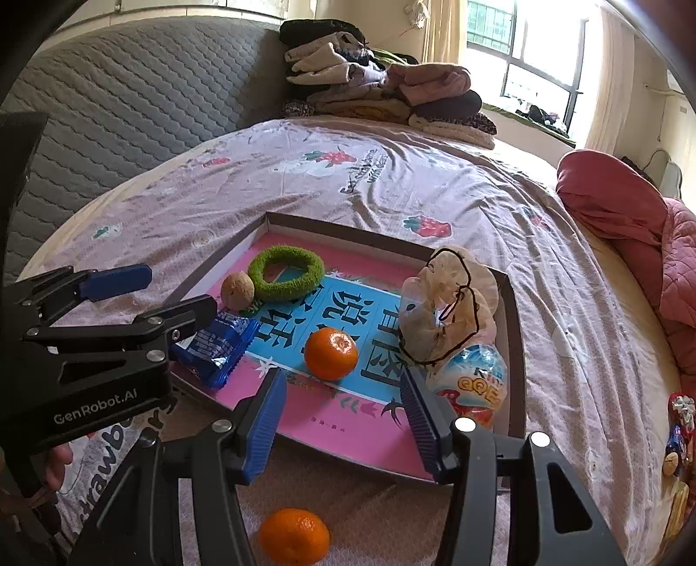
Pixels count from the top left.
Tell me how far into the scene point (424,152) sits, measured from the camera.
Approximately 592 millimeters.
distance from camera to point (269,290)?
Approximately 235 millimeters.
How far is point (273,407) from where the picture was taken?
Approximately 95 millimeters.
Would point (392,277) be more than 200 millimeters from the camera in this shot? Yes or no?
Yes.
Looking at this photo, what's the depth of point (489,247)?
Approximately 339 millimeters.
